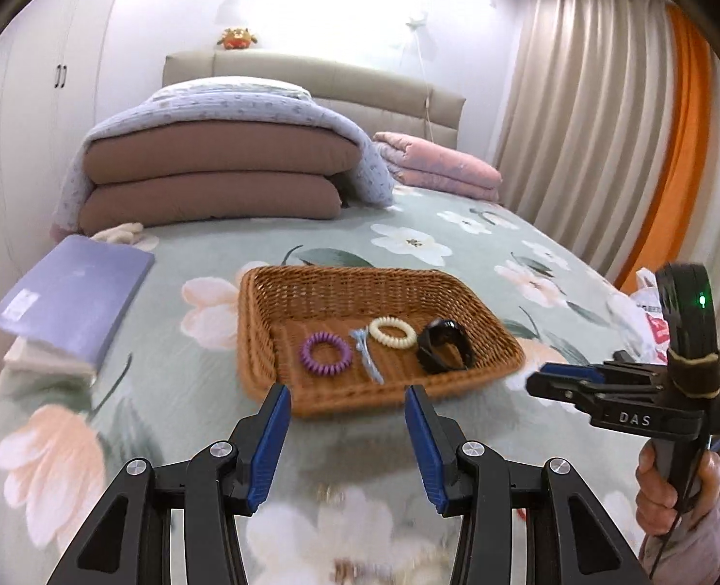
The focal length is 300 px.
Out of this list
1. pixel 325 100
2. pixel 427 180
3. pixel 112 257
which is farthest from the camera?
pixel 325 100

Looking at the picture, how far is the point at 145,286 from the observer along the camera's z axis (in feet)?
1.146

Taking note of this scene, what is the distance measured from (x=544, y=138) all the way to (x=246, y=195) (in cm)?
194.6

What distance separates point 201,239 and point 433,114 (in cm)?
174.1

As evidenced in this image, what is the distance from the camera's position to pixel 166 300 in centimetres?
33.5

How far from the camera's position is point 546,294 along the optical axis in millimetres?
599

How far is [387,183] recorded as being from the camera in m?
0.753

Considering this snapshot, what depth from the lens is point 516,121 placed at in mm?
1748

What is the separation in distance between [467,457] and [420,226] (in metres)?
0.750

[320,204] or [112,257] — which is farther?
[320,204]

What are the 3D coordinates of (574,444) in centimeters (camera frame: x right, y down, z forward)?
(26.4, 17.7, 25.9)

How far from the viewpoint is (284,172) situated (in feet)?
1.984

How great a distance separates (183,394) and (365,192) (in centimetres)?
66.6

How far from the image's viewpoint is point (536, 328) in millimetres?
456

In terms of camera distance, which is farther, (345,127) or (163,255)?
(345,127)

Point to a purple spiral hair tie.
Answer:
[326,352]

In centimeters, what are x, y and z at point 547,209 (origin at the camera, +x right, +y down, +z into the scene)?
(122.2, -56.3, 163.4)

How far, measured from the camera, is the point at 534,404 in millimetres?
307
